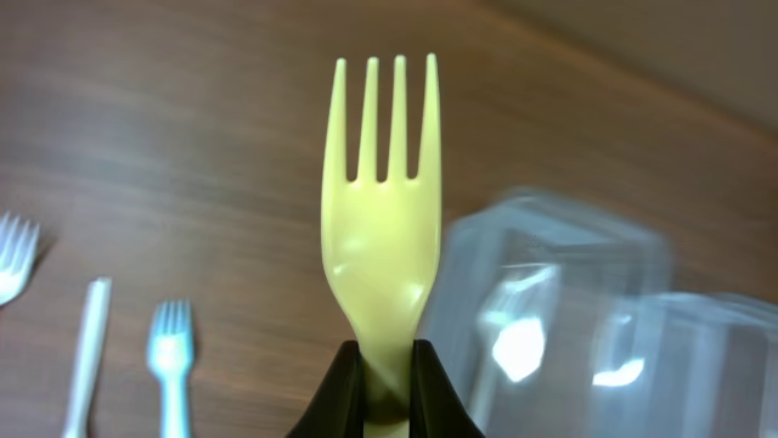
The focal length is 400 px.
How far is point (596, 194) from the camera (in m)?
0.375
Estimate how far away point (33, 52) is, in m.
0.276
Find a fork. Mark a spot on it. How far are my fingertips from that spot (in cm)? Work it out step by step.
Where the fingertips would meet: pixel (386, 360), depth ≈ 9.5 cm
Fork: pixel (172, 344), depth ≈ 28.3 cm
Forward = object depth - fingertip depth = 28.3 - 9.5 = 18.8 cm
Right of the fingertips ≈ -15.7 cm
Down from the fingertips ≈ 5.6 cm
Straight-line distance = √(forward² + right² + down²) = √(18.8² + (-15.7)² + 5.6²) = 25.1 cm
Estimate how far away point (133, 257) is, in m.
0.282
